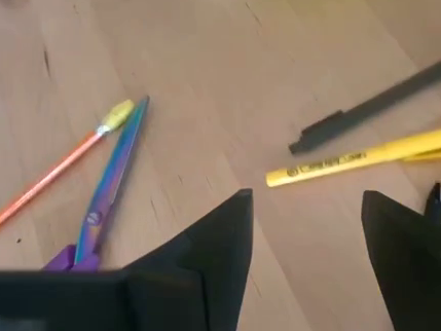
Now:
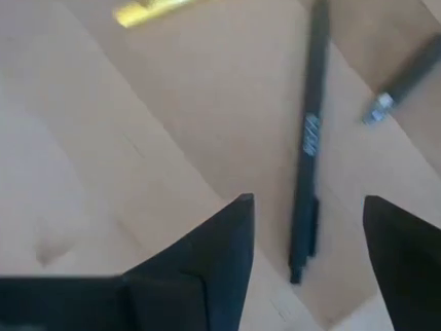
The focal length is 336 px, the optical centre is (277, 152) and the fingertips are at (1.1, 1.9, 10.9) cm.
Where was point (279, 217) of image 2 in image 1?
out of view
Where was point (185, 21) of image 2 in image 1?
[318, 189]
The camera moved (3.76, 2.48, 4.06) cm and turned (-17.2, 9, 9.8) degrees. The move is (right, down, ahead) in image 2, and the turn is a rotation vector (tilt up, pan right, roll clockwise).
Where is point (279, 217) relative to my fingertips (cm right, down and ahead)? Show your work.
Same point in image 1: out of view, so can't triangulate
Depth: about 17.1 cm
Right of the camera = (x - centre x) * depth / focal length = (279 - 277) * 17.1 / 336 = 0.1 cm
Down from the camera = (y - centre y) * depth / focal length = (217 - 152) * 17.1 / 336 = 3.3 cm
From the fingertips = (right, down, depth) - fingertips = (0.1, 3.3, 17.1) - (1.1, 1.9, 10.9) = (-1.0, 1.4, 6.2) cm
Between the fingers? no
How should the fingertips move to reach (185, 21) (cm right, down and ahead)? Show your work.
Same point in image 1: (318, 189)
Lens distortion: small
Without the rotation = (318, 189) rotated by (17.2, -9, -9.8) degrees = (262, 85)
Disparity in x = 262 - 185 = 77 px
Pixels from centre = 262 - 277 = -15 px
Depth = (focal length * move right - pixels from centre * move ahead) / disparity = (336 * 3.76 - (-15) * 4.06) / 77 = (1263.36 - (-60.9)) / 77 = 1324.26 / 77 = 17.2 cm
Right of the camera = (x - centre x) * depth / focal length = (185 - 277) * 17.2 / 336 = -4.7 cm
Down from the camera = (y - centre y) * depth / focal length = (21 - 152) * 17.2 / 336 = -6.7 cm
From the fingertips = (right, down, depth) - fingertips = (-4.7, -6.7, 17.2) - (1.1, 1.9, 10.9) = (-5.8, -8.6, 6.3) cm
Between the fingers? no
